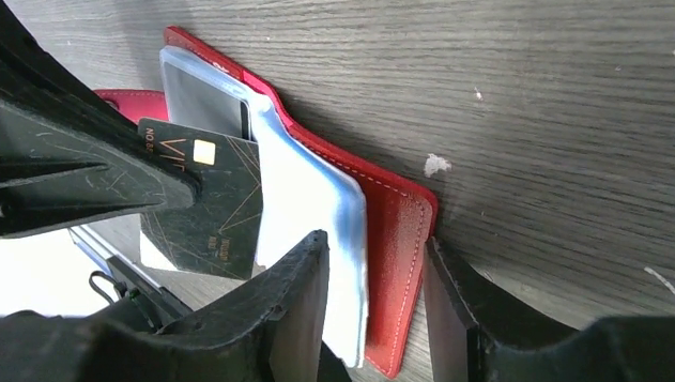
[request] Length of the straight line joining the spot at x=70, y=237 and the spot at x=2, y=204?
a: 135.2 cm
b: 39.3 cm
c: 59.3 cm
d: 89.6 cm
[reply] c
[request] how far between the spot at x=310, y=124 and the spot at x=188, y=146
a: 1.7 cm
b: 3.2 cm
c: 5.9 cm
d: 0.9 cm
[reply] c
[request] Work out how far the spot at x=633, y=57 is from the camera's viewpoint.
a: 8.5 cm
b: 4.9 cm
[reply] a
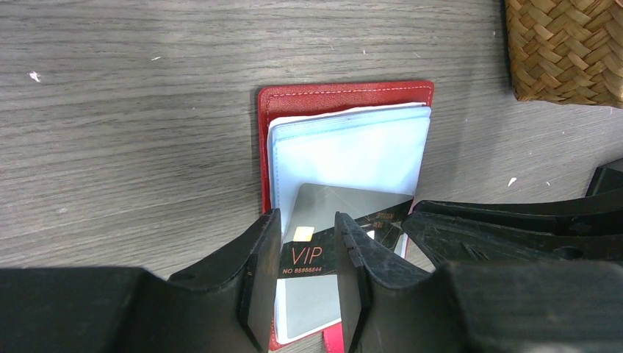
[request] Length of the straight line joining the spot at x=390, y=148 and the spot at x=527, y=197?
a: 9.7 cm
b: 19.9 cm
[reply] b
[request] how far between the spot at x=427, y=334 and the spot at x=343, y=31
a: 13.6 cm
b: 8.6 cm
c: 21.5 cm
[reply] a
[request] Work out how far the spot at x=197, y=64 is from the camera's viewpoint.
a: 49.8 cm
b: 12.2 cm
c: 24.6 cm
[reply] b
